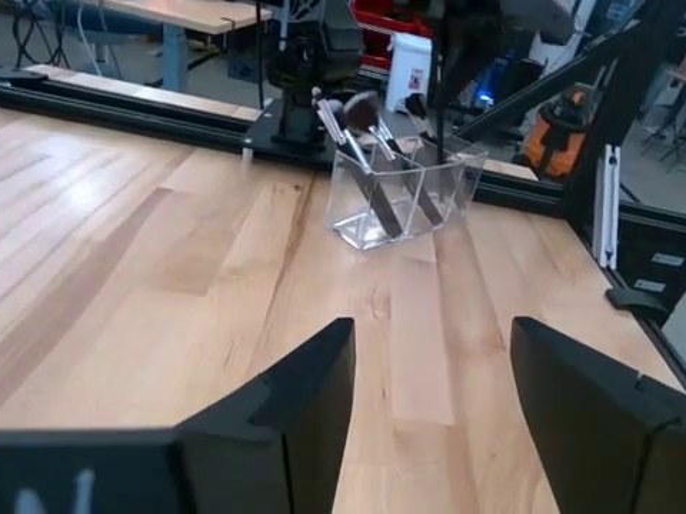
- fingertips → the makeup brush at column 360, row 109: 35.5 cm.
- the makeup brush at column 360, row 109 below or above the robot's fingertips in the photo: Above.
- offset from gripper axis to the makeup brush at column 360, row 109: 4.3 cm to the left, 4.2 cm up.
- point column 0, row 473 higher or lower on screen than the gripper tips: Lower.
